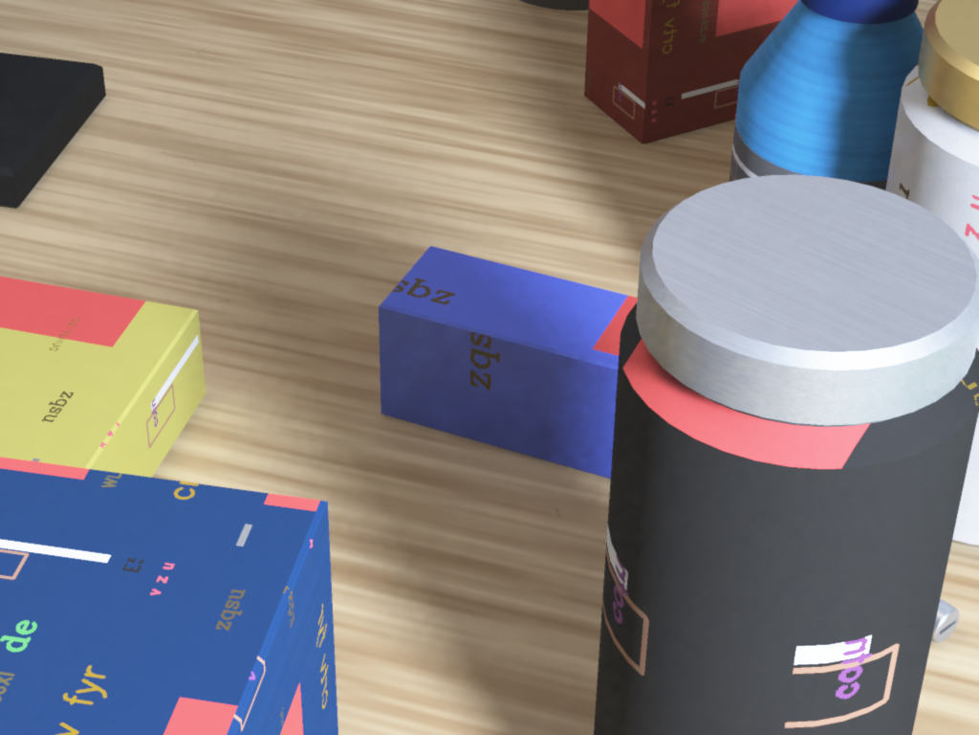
| depth reading for the jar at (786,461) | 31.4 cm. |
| greater camera distance (the spot at (271,250), the box at (504,358)) | The spot at (271,250). |
| the spot at (445,651) distance from lens | 45.9 cm. |
